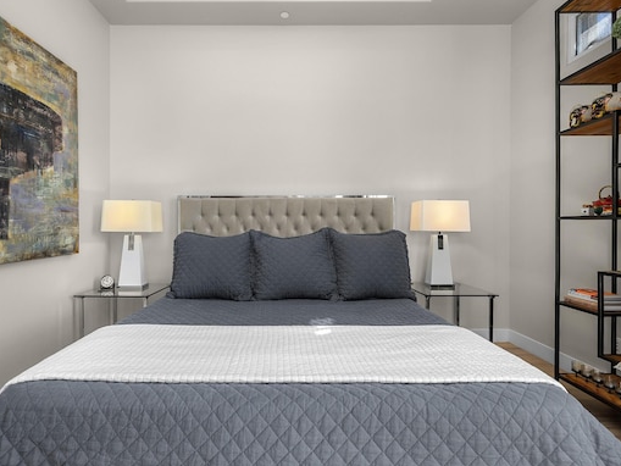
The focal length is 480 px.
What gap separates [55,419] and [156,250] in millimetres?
2799

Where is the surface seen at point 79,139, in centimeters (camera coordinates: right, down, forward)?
(-172, -70, 349)

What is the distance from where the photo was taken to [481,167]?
419 centimetres

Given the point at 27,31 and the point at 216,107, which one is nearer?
the point at 27,31

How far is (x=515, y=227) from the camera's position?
162 inches

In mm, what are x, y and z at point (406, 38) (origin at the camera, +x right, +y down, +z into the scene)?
(821, -1664, 4118)

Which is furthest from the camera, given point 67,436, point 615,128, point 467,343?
point 615,128

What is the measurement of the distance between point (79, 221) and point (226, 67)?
1.75 m

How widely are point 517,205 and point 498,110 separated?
840mm

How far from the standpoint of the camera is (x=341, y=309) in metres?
2.77

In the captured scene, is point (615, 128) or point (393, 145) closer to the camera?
point (615, 128)

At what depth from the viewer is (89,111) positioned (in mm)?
3647

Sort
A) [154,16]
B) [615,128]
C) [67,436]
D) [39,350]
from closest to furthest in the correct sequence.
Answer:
[67,436] → [615,128] → [39,350] → [154,16]

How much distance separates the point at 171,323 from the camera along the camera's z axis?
231cm

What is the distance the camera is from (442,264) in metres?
3.80

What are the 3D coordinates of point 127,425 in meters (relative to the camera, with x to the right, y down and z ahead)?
(-0.52, 0.54, 1.35)

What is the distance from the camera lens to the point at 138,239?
363 cm

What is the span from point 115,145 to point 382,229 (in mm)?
2372

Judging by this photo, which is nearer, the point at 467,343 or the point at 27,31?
the point at 467,343

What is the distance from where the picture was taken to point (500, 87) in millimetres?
4188

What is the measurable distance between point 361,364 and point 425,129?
9.65ft

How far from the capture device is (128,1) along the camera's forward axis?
3575 millimetres

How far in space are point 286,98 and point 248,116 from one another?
0.36m
